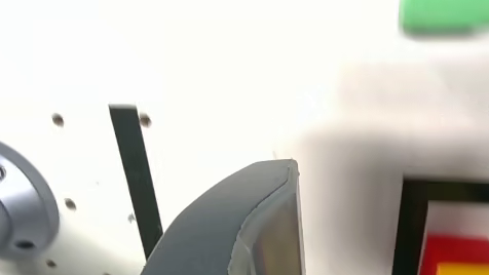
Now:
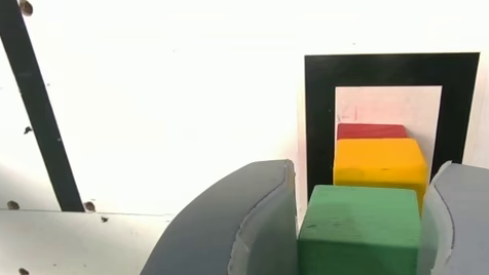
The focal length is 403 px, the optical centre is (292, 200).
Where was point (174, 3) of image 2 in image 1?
[285, 126]
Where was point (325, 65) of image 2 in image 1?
[421, 183]
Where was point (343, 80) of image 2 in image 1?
[436, 195]
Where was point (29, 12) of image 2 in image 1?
[147, 124]
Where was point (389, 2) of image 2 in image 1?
[488, 138]
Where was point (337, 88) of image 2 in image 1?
[429, 202]
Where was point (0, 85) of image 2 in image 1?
[110, 180]
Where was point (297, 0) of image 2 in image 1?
[402, 131]
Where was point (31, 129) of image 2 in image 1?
[134, 218]
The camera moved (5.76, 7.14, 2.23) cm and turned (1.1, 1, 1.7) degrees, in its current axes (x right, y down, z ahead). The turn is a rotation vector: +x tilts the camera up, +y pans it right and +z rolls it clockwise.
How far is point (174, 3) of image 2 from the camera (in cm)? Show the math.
Same point in image 1: (285, 126)
Lens distortion: small
With the camera's turn undone = (285, 126) rotated by (-1.1, -1, -1.7) degrees = (276, 134)
Parallax in y = 134 − 3 = 131 px
Pixels from centre = 134 − 200 = -66 px
Depth = (focal length × move down − pixels from centre × move ahead) / parallax = (403 × 7.14 − (-66) × 2.23) / 131 = (2877.42 − (-147.18)) / 131 = 3024.6 / 131 = 23.1 cm
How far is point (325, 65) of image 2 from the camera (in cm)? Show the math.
Same point in image 1: (421, 183)
Lens distortion: small
With the camera's turn undone = (421, 183) rotated by (-1.1, -1, -1.7) degrees = (413, 187)
Parallax in y = 187 − 65 = 122 px
Pixels from centre = 187 − 200 = -13 px
Depth = (focal length × move down − pixels from centre × move ahead) / parallax = (403 × 7.14 − (-13) × 2.23) / 122 = (2877.42 − (-28.99)) / 122 = 2906.41 / 122 = 23.8 cm
